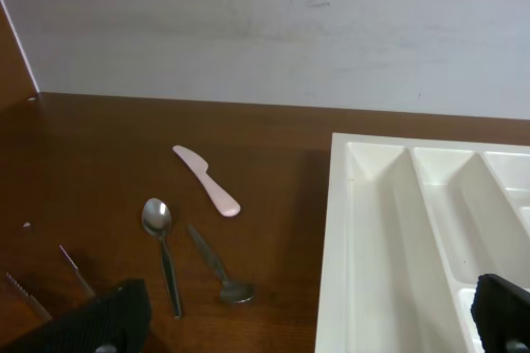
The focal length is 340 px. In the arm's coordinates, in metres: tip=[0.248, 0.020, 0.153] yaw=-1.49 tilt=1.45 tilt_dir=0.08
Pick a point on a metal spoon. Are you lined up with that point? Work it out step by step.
Metal spoon: at (157, 218)
Where the gripper would land if lowered vertically: below the image
Error right in the image ≈ -0.154 m
Error up in the image ≈ 0.203 m
Image right, in the arm's axes = (cos(yaw), sin(yaw)) = (cos(-1.49), sin(-1.49)) = (0.081, -0.997)
Image up, in the arm's axes = (-sin(yaw), cos(yaw)) = (0.997, 0.081)
Move = error right · image right + error up · image up = -0.154 · (0.081, -0.997) + 0.203 · (0.997, 0.081) = (0.190, 0.170) m
New position = tip + move = (0.248, 0.020) + (0.190, 0.170) = (0.438, 0.190) m
Length of the move = √(0.190² + 0.170²) = 0.255 m
Lined up (within 0.02 m)? 0.255 ≥ 0.02, so no
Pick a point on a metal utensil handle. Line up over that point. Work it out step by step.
Metal utensil handle: at (211, 257)
Where the gripper would land if lowered vertically: below the image
Error right in the image ≈ -0.090 m
Error up in the image ≈ 0.164 m
Image right, in the arm's axes = (cos(yaw), sin(yaw)) = (cos(-1.49), sin(-1.49)) = (0.081, -0.997)
Image up, in the arm's axes = (-sin(yaw), cos(yaw)) = (0.997, 0.081)
Move = error right · image right + error up · image up = -0.090 · (0.081, -0.997) + 0.164 · (0.997, 0.081) = (0.156, 0.103) m
New position = tip + move = (0.248, 0.020) + (0.156, 0.103) = (0.404, 0.123) m
Length of the move = √(0.156² + 0.103²) = 0.187 m
Lined up to begin with (within 0.02 m)? 0.187 ≥ 0.02, so no
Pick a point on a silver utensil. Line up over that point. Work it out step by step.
Silver utensil: at (236, 293)
Where the gripper would land if lowered vertically: below the image
Error right in the image ≈ -0.059 m
Error up in the image ≈ 0.124 m
Image right, in the arm's axes = (cos(yaw), sin(yaw)) = (cos(-1.49), sin(-1.49)) = (0.081, -0.997)
Image up, in the arm's axes = (-sin(yaw), cos(yaw)) = (0.997, 0.081)
Move = error right · image right + error up · image up = -0.059 · (0.081, -0.997) + 0.124 · (0.997, 0.081) = (0.119, 0.069) m
New position = tip + move = (0.248, 0.020) + (0.119, 0.069) = (0.367, 0.089) m
Length of the move = √(0.119² + 0.069²) = 0.138 m
Lined up to begin with (within 0.02 m)? 0.138 ≥ 0.02, so no
